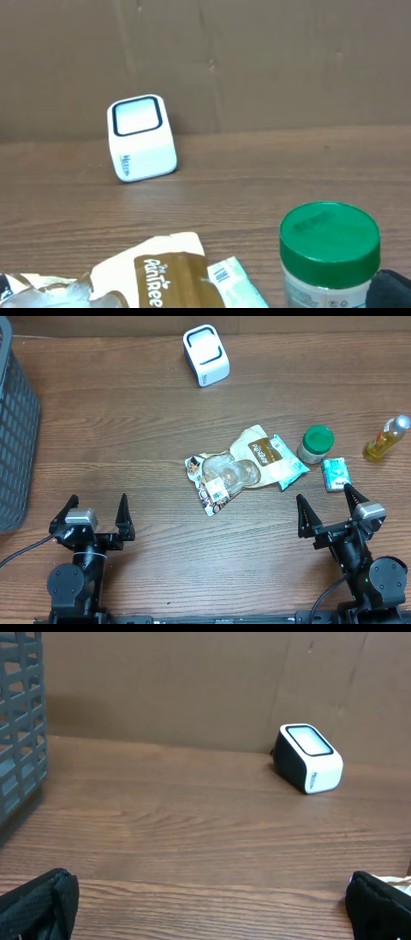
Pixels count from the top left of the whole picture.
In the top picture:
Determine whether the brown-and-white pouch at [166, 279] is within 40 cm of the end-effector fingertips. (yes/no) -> Yes.
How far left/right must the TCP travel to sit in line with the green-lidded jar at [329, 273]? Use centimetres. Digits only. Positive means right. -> +8.8
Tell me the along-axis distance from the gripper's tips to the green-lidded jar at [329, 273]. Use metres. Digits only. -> 0.110
